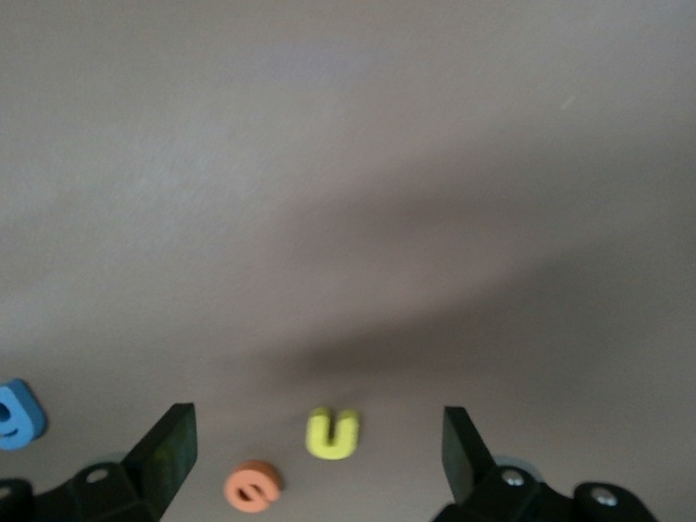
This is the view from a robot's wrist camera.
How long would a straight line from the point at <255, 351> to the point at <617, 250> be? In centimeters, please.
That's roughly 18.2 centimetres.
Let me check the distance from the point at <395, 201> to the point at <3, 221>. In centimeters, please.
~18.9 centimetres
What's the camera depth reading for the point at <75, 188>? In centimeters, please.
Roughly 19.8 centimetres from the viewpoint.
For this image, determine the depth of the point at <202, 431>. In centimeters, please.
Depth: 22.1 centimetres.
